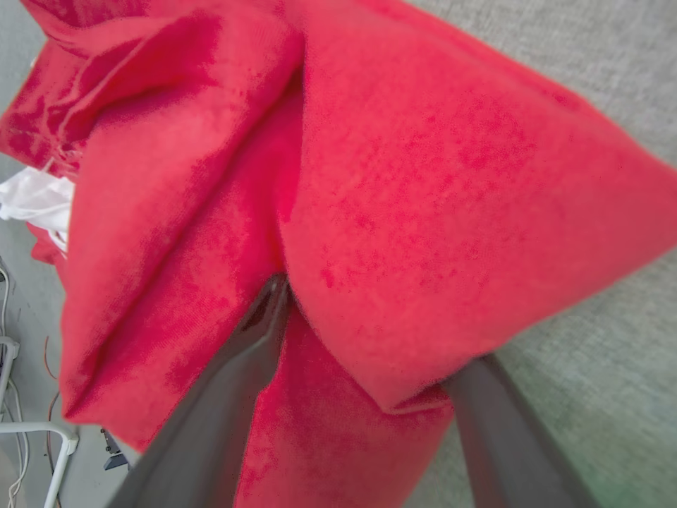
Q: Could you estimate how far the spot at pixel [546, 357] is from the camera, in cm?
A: The spot at pixel [546, 357] has a depth from the camera of 7.4 cm.
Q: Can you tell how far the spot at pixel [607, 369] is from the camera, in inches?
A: The spot at pixel [607, 369] appears at a camera distance of 2.6 in.
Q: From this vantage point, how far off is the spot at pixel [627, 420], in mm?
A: The spot at pixel [627, 420] appears at a camera distance of 63 mm.
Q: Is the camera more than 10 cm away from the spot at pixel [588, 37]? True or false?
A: False
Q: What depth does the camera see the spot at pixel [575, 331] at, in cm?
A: Measured from the camera, the spot at pixel [575, 331] is 7.0 cm away.
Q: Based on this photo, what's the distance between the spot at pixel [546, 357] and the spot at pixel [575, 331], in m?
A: As the crow flies, the spot at pixel [546, 357] to the spot at pixel [575, 331] is 0.008 m.
